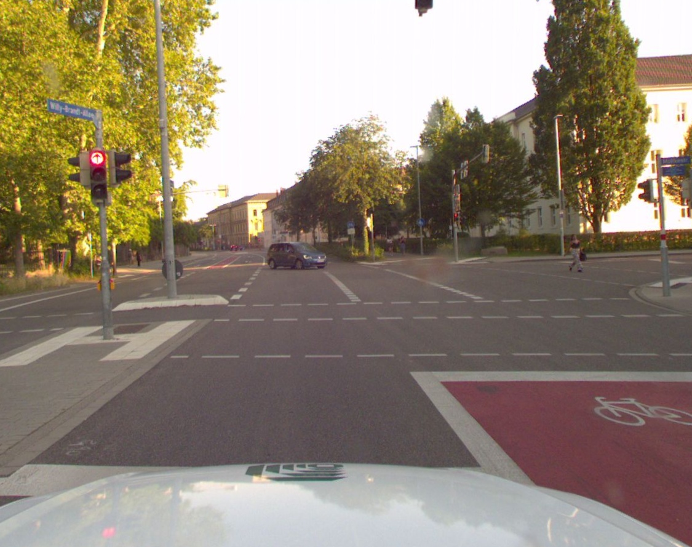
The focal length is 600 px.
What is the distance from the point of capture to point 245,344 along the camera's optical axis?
29.5 ft

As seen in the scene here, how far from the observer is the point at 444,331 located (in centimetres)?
1036

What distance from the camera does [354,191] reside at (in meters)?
42.3

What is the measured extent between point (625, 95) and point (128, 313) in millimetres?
35912

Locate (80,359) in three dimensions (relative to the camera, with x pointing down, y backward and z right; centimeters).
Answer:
(119, -820, -379)

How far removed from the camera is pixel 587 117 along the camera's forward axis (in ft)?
131

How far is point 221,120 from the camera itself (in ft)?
136

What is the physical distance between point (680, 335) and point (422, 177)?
39218 millimetres

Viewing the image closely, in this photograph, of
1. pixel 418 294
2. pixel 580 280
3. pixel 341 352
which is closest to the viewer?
pixel 341 352

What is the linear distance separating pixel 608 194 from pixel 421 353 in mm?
38475

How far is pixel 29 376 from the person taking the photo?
713 centimetres

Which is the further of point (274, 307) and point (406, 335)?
point (274, 307)

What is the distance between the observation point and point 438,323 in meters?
11.1

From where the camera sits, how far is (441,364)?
24.4 feet

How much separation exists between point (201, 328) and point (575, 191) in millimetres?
35946

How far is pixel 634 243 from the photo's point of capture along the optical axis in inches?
1541

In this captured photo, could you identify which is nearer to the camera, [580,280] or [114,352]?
[114,352]

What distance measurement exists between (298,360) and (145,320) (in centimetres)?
601

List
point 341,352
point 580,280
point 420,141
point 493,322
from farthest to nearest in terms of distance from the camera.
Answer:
1. point 420,141
2. point 580,280
3. point 493,322
4. point 341,352

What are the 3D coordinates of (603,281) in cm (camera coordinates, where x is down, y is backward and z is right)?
(20, -2101, 847)

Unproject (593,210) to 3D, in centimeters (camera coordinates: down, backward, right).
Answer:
(-445, -4338, 1694)

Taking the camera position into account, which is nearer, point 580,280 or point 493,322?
point 493,322

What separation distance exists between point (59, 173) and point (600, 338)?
2351 centimetres
